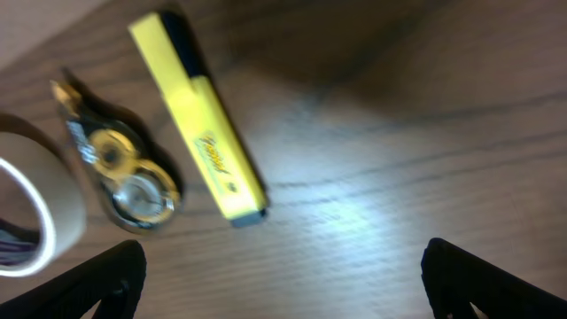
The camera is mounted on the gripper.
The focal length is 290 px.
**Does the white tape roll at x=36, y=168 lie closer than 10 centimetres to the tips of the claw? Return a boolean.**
False

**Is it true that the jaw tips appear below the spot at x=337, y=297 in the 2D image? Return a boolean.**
False

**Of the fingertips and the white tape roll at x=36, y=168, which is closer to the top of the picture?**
The white tape roll at x=36, y=168

